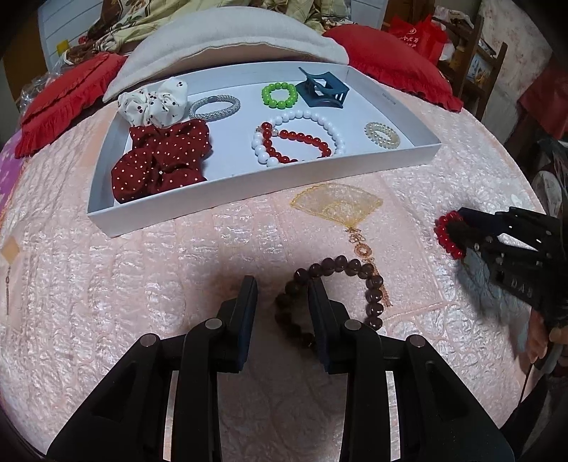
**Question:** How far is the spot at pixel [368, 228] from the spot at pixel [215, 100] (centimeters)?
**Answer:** about 22.4 centimeters

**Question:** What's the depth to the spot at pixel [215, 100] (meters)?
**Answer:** about 0.223 meters

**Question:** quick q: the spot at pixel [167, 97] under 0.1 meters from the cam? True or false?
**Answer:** false

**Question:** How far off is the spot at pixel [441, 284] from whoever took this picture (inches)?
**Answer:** about 5.3 inches

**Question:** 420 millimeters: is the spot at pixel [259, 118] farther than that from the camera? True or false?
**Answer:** false

